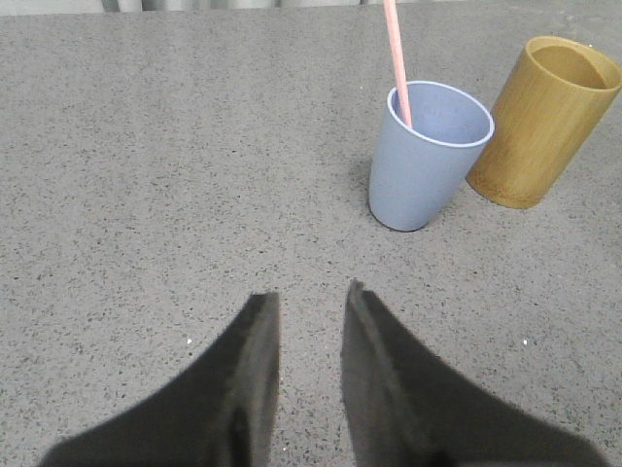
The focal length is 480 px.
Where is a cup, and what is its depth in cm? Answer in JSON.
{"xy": [422, 162], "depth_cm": 33.2}
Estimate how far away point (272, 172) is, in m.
0.428
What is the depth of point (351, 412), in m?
0.104
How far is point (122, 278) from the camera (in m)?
0.331
